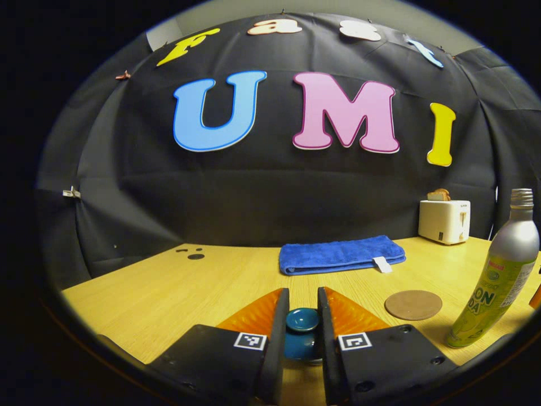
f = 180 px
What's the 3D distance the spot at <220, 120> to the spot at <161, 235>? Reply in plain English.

In the real scene, the spot at <220, 120> and the spot at <161, 235> are separated by 20.6 inches, point to point.

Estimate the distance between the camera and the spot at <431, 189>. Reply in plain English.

The estimated depth of the spot at <431, 189> from the camera is 21.1 inches.

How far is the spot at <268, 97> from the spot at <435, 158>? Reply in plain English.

The distance separating the spot at <268, 97> and the spot at <435, 158> is roughly 27.2 inches.

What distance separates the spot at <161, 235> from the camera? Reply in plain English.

The spot at <161, 235> lies at roughly 24.8 inches from the camera.

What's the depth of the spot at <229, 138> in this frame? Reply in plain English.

In this image, the depth of the spot at <229, 138> is roughly 20.6 inches.

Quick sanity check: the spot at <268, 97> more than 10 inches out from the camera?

Yes.

